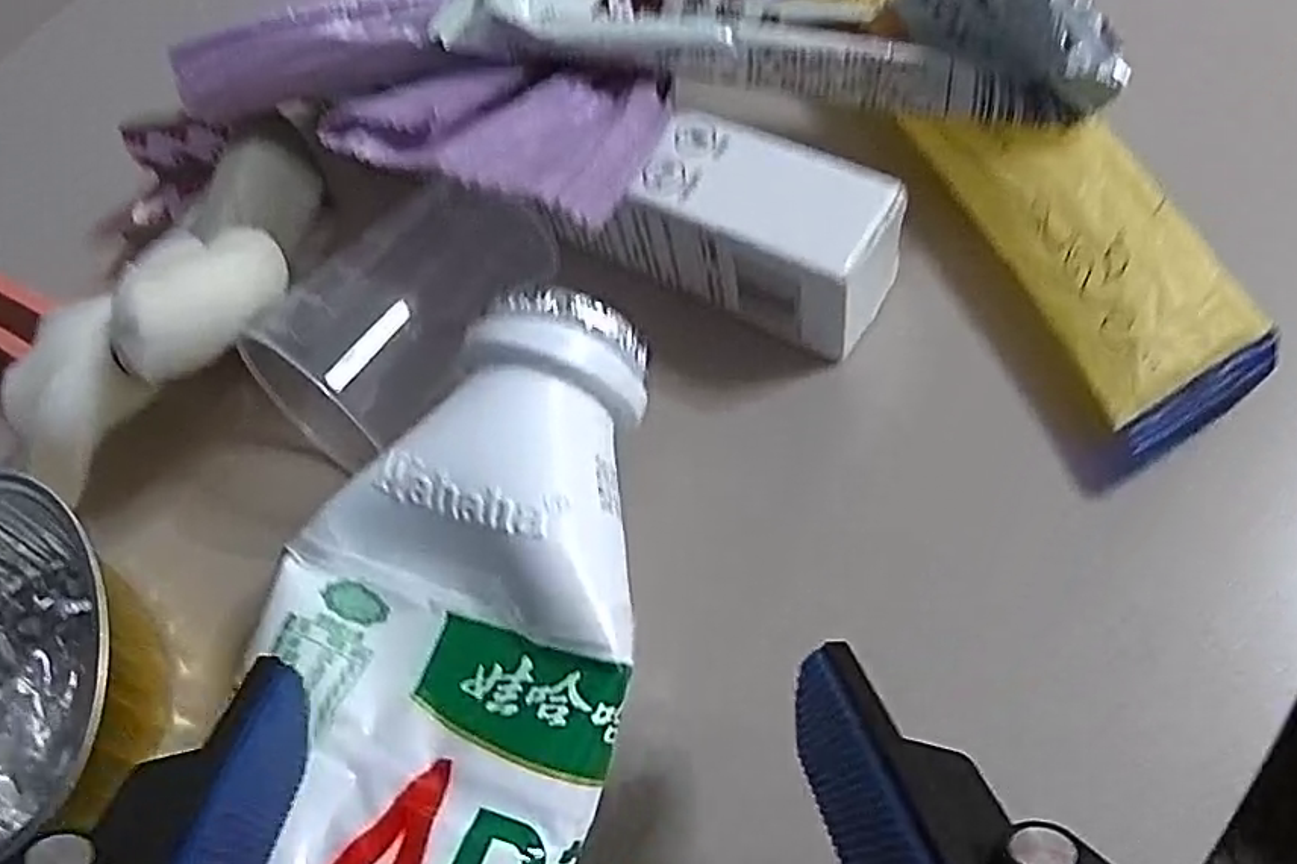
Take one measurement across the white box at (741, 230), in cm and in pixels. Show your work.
Real span ≈ 3.6 cm
Edge pixels: (709, 304), (783, 139)
Span in pixels = sqrt((783 - 709)^2 + (304 - 139)^2) = 181 px
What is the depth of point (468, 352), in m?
0.151
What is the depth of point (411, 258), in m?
0.175
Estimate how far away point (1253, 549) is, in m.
0.135
